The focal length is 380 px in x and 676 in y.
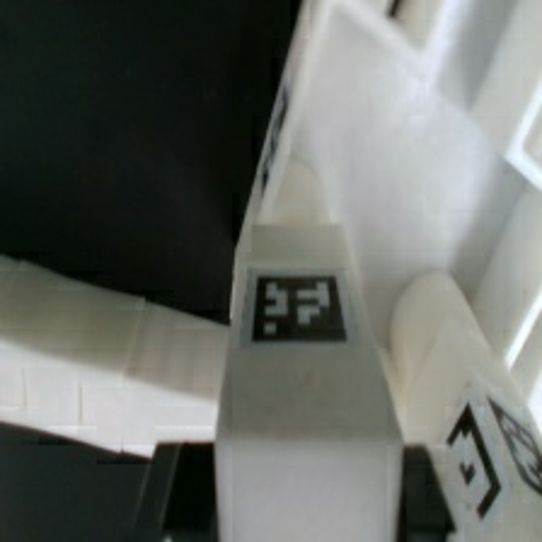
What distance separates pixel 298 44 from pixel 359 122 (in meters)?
0.03

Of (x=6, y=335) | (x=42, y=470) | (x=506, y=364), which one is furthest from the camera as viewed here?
(x=42, y=470)

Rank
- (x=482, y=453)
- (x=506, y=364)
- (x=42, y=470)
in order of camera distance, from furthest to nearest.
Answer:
(x=42, y=470), (x=506, y=364), (x=482, y=453)

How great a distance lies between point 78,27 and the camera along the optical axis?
135 millimetres

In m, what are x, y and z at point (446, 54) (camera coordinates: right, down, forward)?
(0.064, -0.044, 0.143)

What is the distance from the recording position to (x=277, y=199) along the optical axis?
13.2 centimetres

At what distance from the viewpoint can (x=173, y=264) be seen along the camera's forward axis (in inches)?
6.37

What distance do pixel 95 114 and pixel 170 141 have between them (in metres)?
0.03

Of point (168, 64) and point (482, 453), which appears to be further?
point (168, 64)

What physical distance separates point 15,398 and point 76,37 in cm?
7.7

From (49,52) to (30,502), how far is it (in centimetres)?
13.3

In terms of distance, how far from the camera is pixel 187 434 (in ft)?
0.49

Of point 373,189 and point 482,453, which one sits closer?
point 482,453

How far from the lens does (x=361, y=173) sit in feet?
0.51

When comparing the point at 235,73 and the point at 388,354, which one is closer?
the point at 235,73

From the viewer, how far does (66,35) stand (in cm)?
13.6

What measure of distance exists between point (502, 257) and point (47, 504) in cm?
22.7

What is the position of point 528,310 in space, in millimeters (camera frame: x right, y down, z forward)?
(99, 10, 149)

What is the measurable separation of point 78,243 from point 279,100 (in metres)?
0.09

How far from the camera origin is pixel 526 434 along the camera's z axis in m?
0.11

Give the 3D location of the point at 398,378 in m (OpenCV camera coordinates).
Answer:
(0.048, 0.025, 0.150)

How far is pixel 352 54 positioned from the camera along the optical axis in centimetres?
14.1

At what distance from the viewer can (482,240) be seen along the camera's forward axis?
164mm
